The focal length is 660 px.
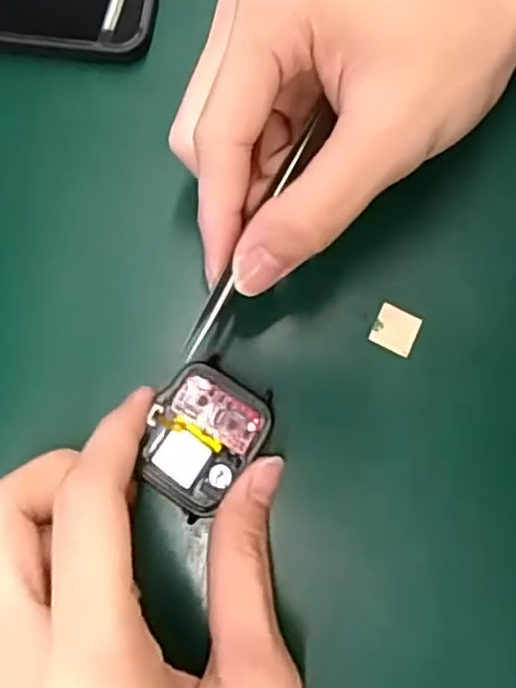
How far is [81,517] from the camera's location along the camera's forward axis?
19.2 centimetres

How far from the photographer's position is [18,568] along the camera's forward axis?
0.637 ft

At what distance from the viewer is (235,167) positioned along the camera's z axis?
0.655 feet

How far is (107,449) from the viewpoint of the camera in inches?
8.19

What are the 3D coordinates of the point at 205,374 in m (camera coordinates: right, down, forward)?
(-0.019, 0.008, 0.238)

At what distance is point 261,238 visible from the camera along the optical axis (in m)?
0.201

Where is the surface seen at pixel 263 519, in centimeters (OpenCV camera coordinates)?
(0.1, 5.2, 22.6)

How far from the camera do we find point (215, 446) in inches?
9.36

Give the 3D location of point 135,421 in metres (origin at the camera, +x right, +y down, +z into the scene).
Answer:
(-0.040, 0.022, 0.222)

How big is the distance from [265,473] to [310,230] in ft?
0.276

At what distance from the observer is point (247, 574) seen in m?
0.215

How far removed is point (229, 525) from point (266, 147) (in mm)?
125

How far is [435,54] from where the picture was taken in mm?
192

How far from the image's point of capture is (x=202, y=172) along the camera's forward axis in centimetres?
20.0
